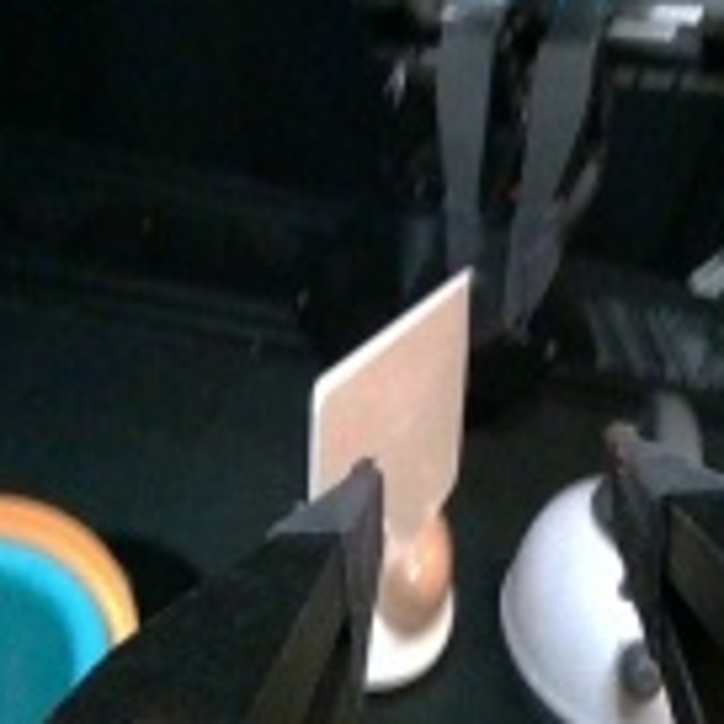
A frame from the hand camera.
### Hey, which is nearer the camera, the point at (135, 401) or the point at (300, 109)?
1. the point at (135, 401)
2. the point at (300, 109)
1.

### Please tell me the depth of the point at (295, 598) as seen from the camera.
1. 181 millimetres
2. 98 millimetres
2.

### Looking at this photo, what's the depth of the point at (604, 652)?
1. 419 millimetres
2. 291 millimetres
1.

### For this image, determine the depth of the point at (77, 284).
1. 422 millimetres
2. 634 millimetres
2.

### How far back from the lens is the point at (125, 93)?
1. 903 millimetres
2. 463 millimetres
1.

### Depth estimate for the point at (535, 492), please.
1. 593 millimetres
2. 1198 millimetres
1.

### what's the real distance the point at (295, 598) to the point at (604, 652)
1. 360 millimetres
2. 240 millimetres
1.

